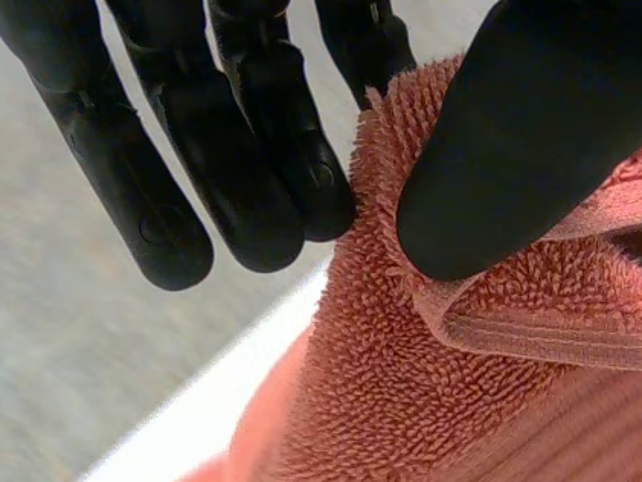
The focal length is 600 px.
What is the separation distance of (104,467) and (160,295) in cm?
17.5

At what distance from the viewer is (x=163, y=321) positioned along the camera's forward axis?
1.999 ft

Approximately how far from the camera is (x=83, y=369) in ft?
1.91

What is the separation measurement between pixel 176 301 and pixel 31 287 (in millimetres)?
134

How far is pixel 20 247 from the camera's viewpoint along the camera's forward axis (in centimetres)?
55.4

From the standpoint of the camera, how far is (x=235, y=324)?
63.8cm

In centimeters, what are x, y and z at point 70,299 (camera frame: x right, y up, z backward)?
(-23.9, -5.7, -57.3)

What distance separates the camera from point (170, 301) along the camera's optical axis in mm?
611

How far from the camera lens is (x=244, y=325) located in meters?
0.64

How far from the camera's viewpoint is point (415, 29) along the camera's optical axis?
2.265ft

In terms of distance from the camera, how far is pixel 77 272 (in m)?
0.57

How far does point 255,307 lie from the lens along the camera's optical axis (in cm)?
64.3

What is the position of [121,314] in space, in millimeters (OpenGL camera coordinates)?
(-198, -74, -593)

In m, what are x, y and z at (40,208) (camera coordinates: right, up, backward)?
(-0.258, 0.030, -0.558)
